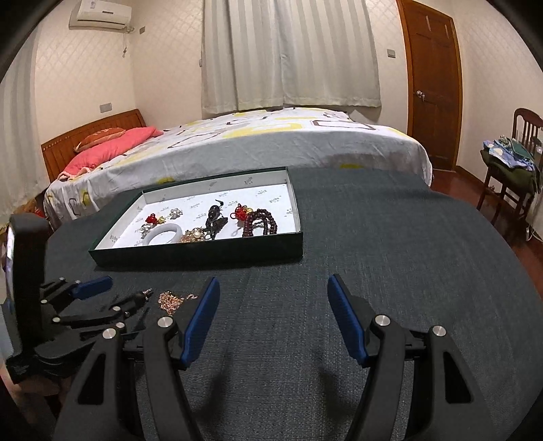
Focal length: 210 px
Operator: At what distance from the camera does the point at (346, 298) appear? Round it.
Robot: Approximately 9 centimeters.
Operator: At what distance from the camera does the point at (171, 85) appear? Round it.
Robot: Approximately 160 centimeters.
Operator: At what distance from the camera does the point at (175, 168) appear? Round it.
Robot: Approximately 59 centimeters.
